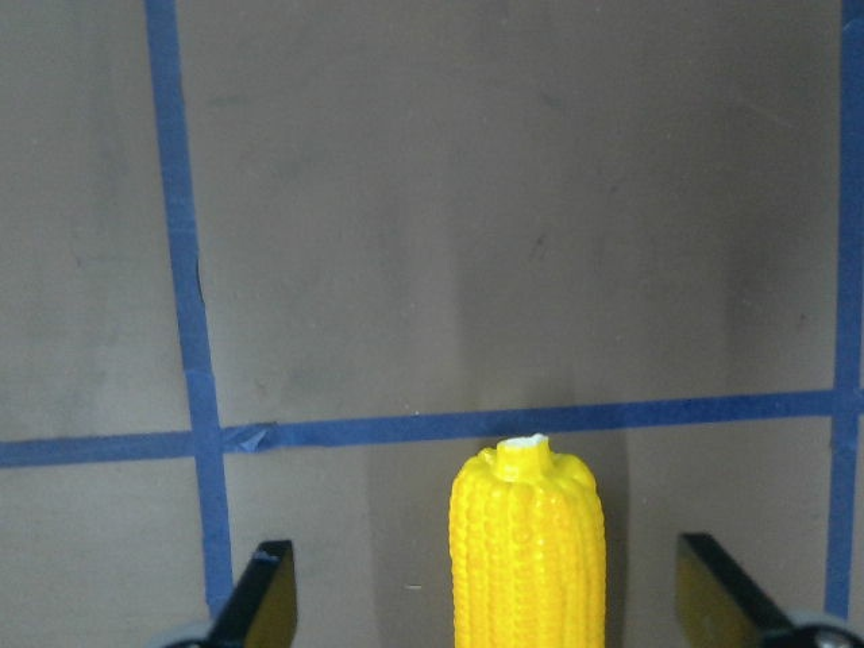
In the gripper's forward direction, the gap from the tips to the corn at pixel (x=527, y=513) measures 3 cm.
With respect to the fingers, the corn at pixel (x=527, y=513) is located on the right.
